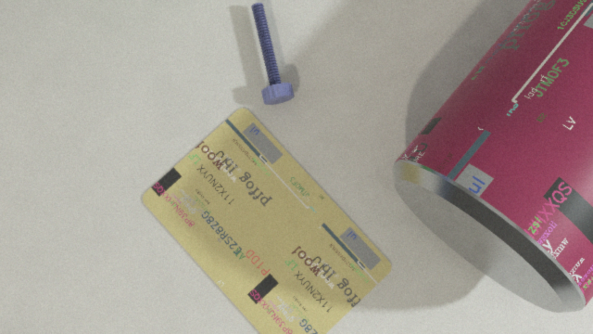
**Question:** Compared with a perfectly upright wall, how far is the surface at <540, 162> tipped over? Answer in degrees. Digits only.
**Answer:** 77

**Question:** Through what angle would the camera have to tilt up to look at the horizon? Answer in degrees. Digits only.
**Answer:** 83

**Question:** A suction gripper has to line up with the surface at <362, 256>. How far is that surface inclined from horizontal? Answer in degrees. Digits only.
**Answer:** 0

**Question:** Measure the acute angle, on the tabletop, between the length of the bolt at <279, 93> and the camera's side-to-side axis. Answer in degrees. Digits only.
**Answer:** 77

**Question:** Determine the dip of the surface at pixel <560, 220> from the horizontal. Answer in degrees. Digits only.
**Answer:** 11

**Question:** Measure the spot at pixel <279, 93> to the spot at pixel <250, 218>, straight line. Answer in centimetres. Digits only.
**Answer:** 5

